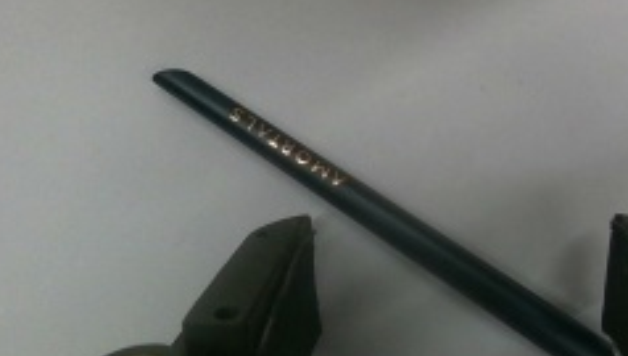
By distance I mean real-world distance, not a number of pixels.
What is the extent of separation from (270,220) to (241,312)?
42 mm

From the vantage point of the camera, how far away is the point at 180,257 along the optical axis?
0.357 feet

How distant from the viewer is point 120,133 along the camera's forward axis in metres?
0.111

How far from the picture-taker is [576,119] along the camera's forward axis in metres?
0.106

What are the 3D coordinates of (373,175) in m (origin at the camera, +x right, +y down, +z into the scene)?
(0.011, 0.000, 0.108)

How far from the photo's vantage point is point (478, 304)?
0.105 meters

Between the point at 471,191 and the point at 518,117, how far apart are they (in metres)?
0.017

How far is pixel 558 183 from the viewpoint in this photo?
106 mm

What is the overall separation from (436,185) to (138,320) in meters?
0.060

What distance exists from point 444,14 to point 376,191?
36 millimetres

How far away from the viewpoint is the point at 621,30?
0.107 meters

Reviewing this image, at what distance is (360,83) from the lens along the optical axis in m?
0.109

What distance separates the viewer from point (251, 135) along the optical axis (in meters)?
0.108

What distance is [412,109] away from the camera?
10.8 centimetres

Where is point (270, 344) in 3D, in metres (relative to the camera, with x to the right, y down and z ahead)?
(-0.005, 0.020, 0.069)

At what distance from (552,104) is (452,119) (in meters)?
0.020

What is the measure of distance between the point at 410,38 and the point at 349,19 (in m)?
0.012

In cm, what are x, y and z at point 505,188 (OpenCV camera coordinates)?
(3.7, 0.2, 10.6)
